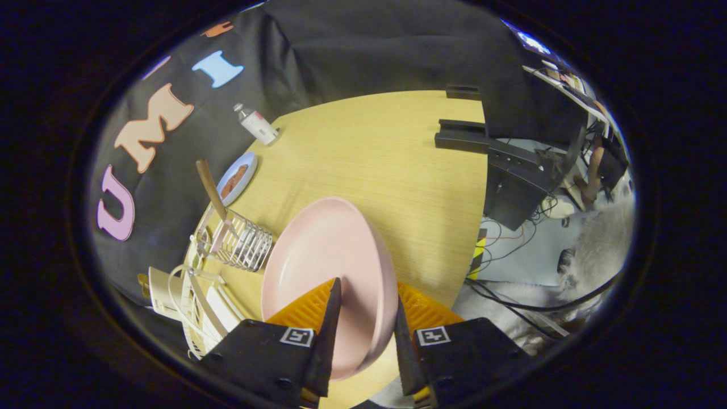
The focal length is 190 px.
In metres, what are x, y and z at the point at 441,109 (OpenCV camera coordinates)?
(0.139, -0.221, 0.277)

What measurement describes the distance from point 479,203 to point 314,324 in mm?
203

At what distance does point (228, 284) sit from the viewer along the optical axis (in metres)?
0.27

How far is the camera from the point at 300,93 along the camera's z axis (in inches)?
31.99

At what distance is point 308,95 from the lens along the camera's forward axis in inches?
33.69

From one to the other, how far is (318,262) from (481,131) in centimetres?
28.4

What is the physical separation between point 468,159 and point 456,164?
21mm

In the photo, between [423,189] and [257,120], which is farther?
[257,120]

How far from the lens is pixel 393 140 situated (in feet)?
0.93

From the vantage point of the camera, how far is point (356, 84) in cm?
78.5

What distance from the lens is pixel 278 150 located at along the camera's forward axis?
0.46 m

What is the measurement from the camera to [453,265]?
6.56 inches

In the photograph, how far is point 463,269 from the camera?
16.0cm

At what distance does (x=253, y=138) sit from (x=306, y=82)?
0.52 meters

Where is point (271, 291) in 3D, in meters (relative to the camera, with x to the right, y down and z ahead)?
(-0.124, 0.117, 0.197)

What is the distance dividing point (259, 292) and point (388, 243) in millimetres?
217

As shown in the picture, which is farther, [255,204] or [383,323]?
[255,204]

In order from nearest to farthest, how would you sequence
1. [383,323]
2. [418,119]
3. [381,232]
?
[383,323]
[381,232]
[418,119]

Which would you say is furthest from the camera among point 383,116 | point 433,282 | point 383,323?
point 383,116

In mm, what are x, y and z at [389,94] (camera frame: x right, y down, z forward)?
(55, -340, 374)

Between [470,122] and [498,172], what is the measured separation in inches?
10.09

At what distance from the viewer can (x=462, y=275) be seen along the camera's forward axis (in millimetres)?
158

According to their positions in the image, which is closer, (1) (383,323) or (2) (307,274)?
(1) (383,323)
